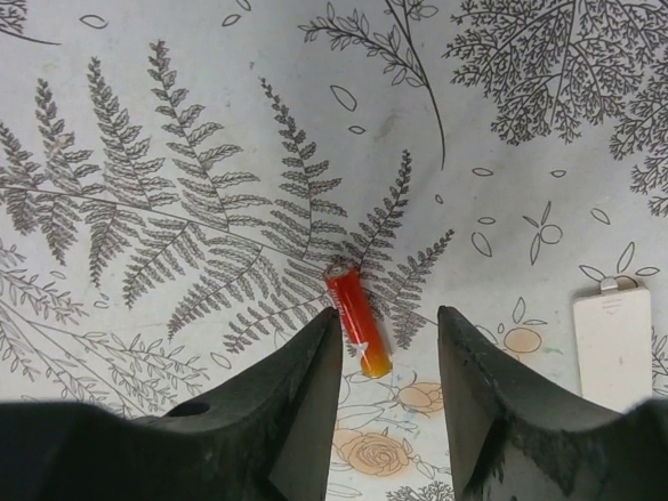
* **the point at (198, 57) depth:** 13.6 centimetres.
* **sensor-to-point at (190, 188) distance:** 15.6 centimetres.
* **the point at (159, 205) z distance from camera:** 16.1 centimetres.
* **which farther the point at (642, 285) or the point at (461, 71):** The point at (642, 285).
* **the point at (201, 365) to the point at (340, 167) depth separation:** 4.9 centimetres.
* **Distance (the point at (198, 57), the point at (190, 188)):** 3.9 centimetres.
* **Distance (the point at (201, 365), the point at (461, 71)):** 14.0 centimetres.
